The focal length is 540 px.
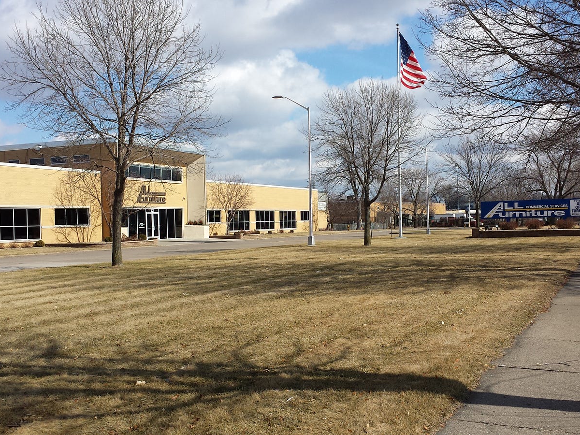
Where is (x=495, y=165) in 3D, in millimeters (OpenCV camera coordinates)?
(20900, -5291, 54703)

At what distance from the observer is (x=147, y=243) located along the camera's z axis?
127ft

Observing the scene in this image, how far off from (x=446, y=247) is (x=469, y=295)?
17.1 m

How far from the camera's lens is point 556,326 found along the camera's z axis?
7.95 m

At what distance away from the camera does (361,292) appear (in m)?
11.4

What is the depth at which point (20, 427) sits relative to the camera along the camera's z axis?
179 inches

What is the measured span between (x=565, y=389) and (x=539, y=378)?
35 cm

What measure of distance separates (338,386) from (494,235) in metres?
34.9

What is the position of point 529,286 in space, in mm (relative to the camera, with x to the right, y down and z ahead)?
(5266, 1529, 11824)

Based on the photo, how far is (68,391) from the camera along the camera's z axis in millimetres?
5393

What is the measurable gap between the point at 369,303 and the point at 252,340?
337 cm

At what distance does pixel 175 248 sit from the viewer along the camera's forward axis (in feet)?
113

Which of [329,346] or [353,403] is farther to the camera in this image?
[329,346]

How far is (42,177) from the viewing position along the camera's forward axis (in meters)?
39.0

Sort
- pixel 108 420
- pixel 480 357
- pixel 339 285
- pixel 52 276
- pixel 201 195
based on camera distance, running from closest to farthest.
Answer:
pixel 108 420 < pixel 480 357 < pixel 339 285 < pixel 52 276 < pixel 201 195

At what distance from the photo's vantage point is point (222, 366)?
20.1 ft

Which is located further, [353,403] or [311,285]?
[311,285]

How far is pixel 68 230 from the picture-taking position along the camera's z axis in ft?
134

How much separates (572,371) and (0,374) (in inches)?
247

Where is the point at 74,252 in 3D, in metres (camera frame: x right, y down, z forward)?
(-12.46, 2.02, 31.25)

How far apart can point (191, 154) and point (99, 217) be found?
9040 millimetres

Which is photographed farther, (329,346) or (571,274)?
(571,274)

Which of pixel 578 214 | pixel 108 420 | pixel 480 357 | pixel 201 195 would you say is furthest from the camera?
pixel 201 195
